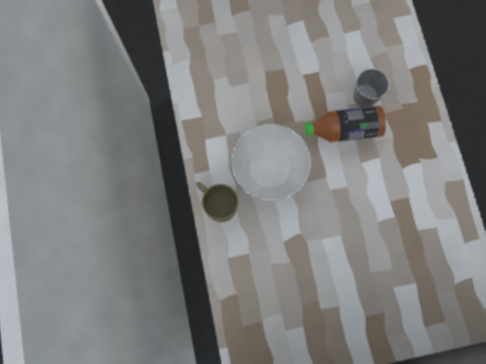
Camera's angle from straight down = 13 degrees
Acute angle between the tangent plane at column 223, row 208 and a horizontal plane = 0 degrees
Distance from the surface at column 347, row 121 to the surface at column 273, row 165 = 18cm
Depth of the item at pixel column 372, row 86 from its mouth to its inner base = 7cm
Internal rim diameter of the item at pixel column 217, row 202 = 7cm
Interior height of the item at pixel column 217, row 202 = 5cm
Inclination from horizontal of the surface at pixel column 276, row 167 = 0 degrees
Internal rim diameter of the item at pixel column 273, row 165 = 16cm
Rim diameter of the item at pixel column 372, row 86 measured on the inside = 7cm
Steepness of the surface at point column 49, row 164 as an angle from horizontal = 90 degrees
